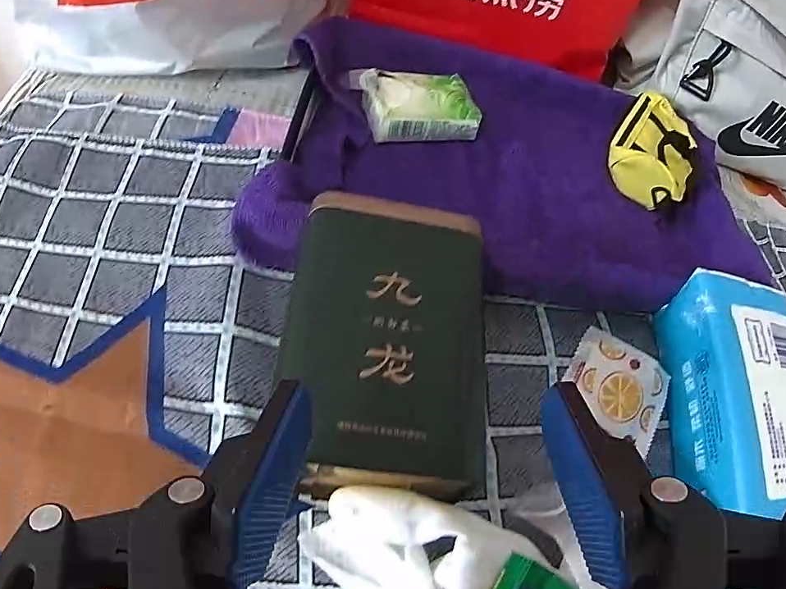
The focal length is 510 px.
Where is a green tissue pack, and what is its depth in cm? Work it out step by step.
Pixel: (422, 105)
Opposite edges: (363, 106), (477, 106)
Size in the image = 477 − 363 = 114 px
True size ≈ 7.9 cm
Distance from the camera = focal length × true size ÷ size in the image = 510 × 7.9 ÷ 114 = 35.3 cm
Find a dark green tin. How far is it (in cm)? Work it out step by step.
Pixel: (390, 332)
Opposite edges: (281, 344), (484, 344)
Size in the image = 484 − 281 = 203 px
True size ≈ 7.7 cm
Distance from the camera = focal length × true size ÷ size in the image = 510 × 7.7 ÷ 203 = 19.3 cm
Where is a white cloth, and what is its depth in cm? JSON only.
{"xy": [427, 563], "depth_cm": 17.3}
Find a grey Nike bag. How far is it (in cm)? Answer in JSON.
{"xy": [747, 88], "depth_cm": 38.8}
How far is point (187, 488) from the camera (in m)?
0.07
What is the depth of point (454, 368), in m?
0.18
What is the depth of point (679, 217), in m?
0.37
